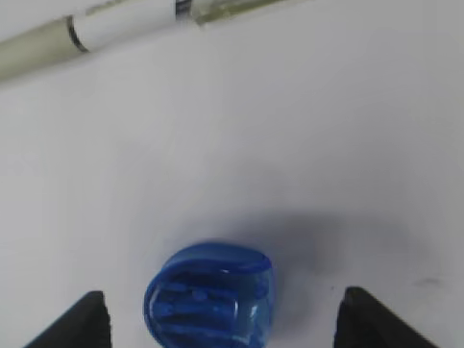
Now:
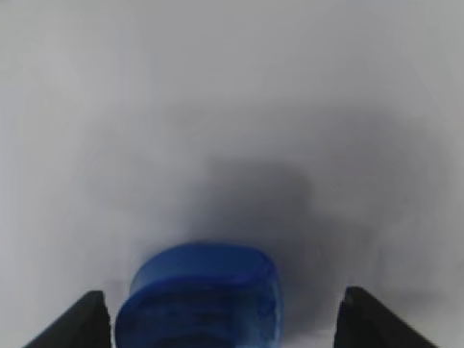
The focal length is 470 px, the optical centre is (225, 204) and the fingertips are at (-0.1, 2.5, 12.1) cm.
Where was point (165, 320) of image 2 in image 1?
[184, 296]
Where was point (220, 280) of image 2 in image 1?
[228, 266]
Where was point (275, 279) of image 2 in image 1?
[270, 273]
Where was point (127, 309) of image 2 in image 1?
[155, 282]
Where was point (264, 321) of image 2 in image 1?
[259, 304]
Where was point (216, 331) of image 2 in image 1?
[222, 310]
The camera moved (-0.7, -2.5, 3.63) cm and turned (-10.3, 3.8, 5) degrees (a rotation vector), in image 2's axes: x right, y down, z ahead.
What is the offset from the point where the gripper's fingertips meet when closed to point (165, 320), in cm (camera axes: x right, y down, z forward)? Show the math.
In image 1: (184, 296)
Lens distortion: small
With the camera's turn undone = (184, 296) rotated by (10.3, -3.8, -5) degrees = (158, 215)
Disparity in y = 215 − 320 = -105 px
Pixels from centre = 215 − 204 = 11 px
Depth = (focal length × move down − pixels from centre × move ahead) / disparity = (470 × (-2.5) − 11 × 3.63) / (-105) = (-1175 − 39.93) / (-105) = -1214.93 / (-105) = 11.6 cm
Right of the camera = (x − centre x) × depth / focal length = (165 − 225) × 11.6 / 470 = -1.5 cm
Down from the camera = (y − centre y) × depth / focal length = (320 − 204) × 11.6 / 470 = 2.9 cm
Offset = (right, down, depth) − fingertips = (-1.5, 2.9, 11.6) − (-0.1, 2.5, 12.1) = (-1.4, 0.4, -0.5) cm
If I closed now, would that point be between the fingertips? yes
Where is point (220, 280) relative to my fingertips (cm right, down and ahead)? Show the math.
In image 1: (228, 266)
Lens distortion: small
With the camera's turn undone = (228, 266) rotated by (10.3, -3.8, -5) degrees = (199, 182)
Disparity in y = 182 − 280 = -98 px
Pixels from centre = 182 − 204 = -22 px
Depth = (focal length × move down − pixels from centre × move ahead) / disparity = (470 × (-2.5) − (-22) × 3.63) / (-98) = (-1175 − (-79.86)) / (-98) = -1095.14 / (-98) = 11.2 cm
Right of the camera = (x − centre x) × depth / focal length = (220 − 225) × 11.2 / 470 = -0.1 cm
Down from the camera = (y − centre y) × depth / focal length = (280 − 204) × 11.2 / 470 = 1.8 cm
Offset = (right, down, depth) − fingertips = (-0.1, 1.8, 11.2) − (-0.1, 2.5, 12.1) = (0.0, -0.7, -0.9) cm
If I closed now, would that point be between the fingertips? maybe
